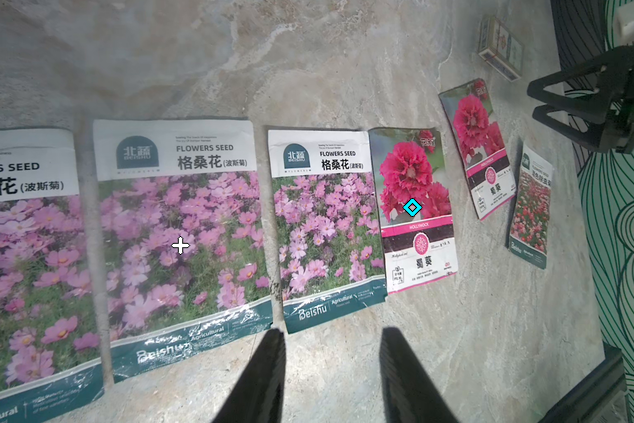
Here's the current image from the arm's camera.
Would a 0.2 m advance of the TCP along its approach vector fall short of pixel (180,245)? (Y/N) N
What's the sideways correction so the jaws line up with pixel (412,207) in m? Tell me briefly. About 0.095 m to the right, I think.
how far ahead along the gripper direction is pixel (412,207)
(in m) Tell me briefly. Pixel (412,207): 0.215 m.
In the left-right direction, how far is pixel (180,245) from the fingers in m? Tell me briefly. Looks like 0.118 m to the left.
